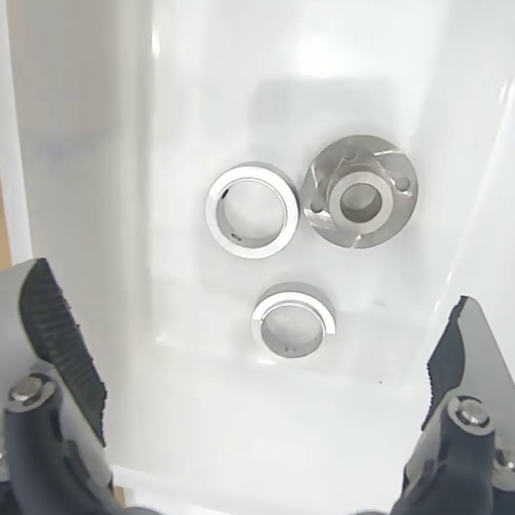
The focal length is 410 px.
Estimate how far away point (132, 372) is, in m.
0.246
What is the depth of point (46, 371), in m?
0.088
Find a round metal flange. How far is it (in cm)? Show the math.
Position in the image: (357, 192)
Opposite edges: (322, 236), (396, 147)
Span in pixels = √((396 − 322)² + (236 − 147)²) = 116 px
Real span ≈ 5.4 cm
Depth = focal length × real span / span in pixels = 410 × 5.4 / 116 = 19.1 cm
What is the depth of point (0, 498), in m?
0.076
